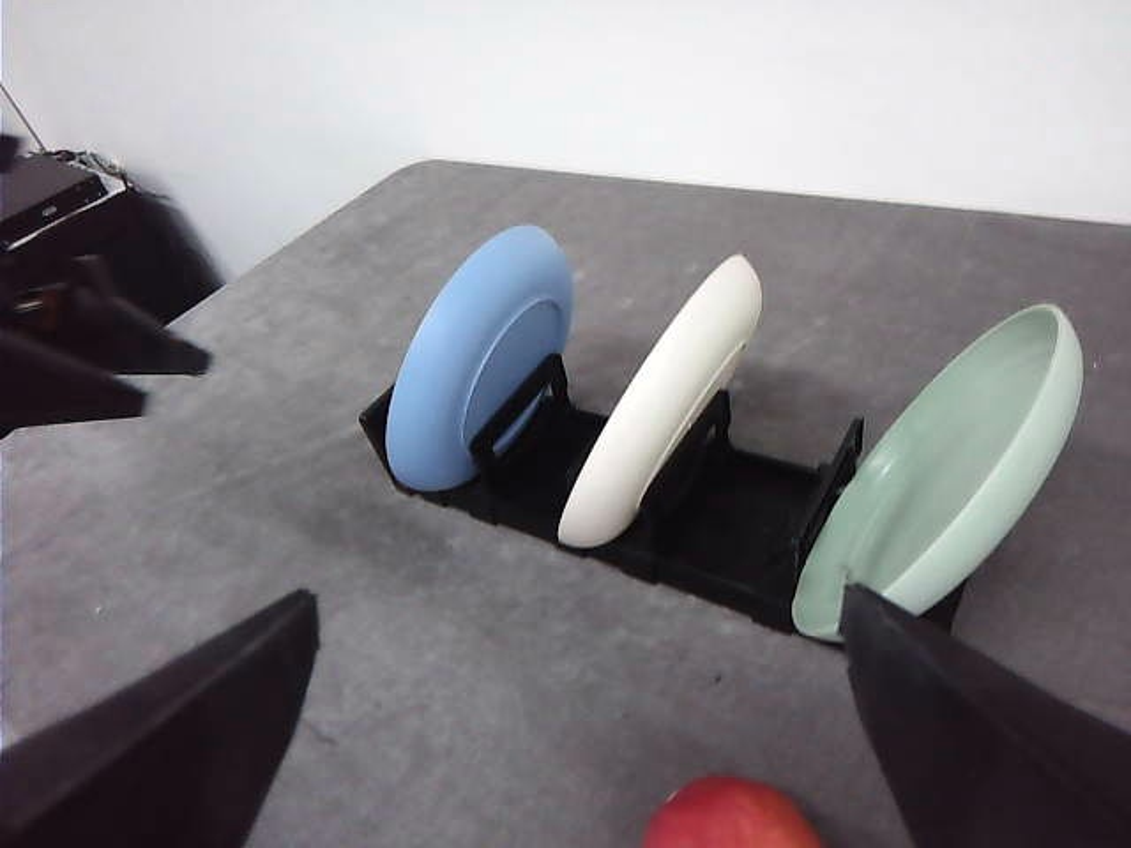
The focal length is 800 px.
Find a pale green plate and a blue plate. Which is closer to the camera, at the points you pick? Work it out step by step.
Pale green plate: pixel (967, 454), depth ≈ 43.1 cm
Blue plate: pixel (500, 317), depth ≈ 48.7 cm
Compare the depths: 43.1 < 48.7
Closer: pale green plate
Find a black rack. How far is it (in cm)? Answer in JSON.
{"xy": [725, 530], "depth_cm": 51.7}
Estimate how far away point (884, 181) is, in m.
0.76
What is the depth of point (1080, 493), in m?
0.49
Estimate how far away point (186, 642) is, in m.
0.55
